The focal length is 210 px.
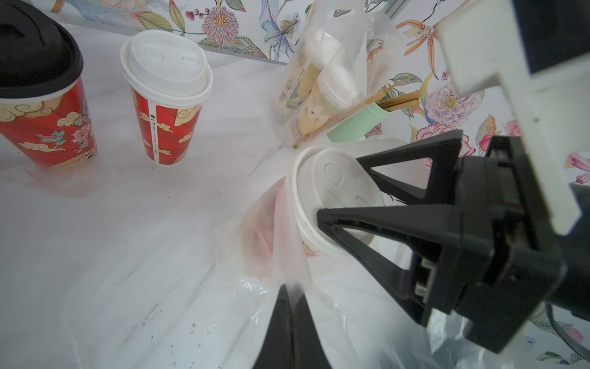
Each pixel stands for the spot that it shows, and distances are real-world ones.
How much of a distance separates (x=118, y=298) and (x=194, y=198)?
0.493 feet

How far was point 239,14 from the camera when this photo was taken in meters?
0.505

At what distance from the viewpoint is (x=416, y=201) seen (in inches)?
6.37

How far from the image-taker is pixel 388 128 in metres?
0.705

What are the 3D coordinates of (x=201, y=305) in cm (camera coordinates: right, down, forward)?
(-12.9, 16.7, 29.4)

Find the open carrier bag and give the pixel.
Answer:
(287, 252)

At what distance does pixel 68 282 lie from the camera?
0.784 ft

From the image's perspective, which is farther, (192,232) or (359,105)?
(359,105)

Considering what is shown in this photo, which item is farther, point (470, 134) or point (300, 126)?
point (470, 134)

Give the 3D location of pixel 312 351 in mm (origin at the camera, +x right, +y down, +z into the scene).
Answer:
(6, 47, 61)

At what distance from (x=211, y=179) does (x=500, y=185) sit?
0.368m

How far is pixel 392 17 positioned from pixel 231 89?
0.557 metres

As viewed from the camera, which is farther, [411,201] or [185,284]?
[185,284]

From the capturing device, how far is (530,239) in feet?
0.253

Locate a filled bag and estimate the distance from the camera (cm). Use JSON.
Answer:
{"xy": [322, 80], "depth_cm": 36.5}

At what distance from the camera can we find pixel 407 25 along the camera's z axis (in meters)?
0.622

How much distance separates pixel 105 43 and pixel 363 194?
0.513m

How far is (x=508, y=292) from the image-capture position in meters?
0.078

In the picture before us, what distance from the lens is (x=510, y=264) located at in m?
0.074
